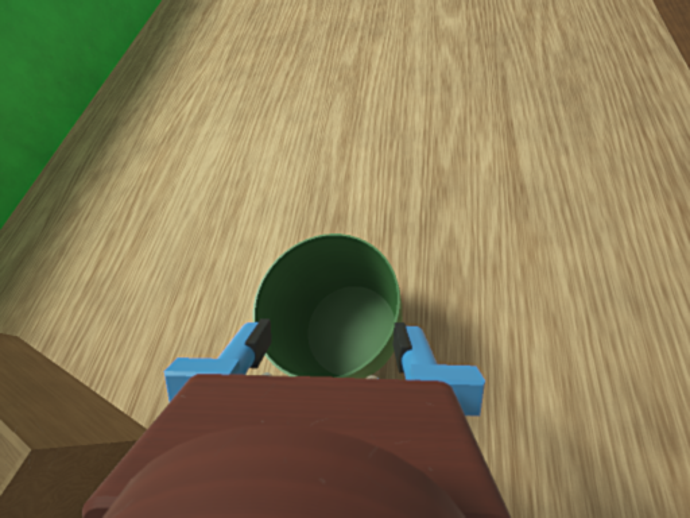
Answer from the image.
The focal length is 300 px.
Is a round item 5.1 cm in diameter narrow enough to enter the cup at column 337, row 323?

Yes

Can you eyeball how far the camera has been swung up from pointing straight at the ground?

30 deg

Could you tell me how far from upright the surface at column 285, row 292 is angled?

5 deg

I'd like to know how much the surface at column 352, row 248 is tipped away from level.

88 deg

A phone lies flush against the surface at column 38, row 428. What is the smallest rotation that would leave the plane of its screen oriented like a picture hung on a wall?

0 deg

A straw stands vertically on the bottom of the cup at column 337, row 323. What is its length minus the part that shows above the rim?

7.5 cm

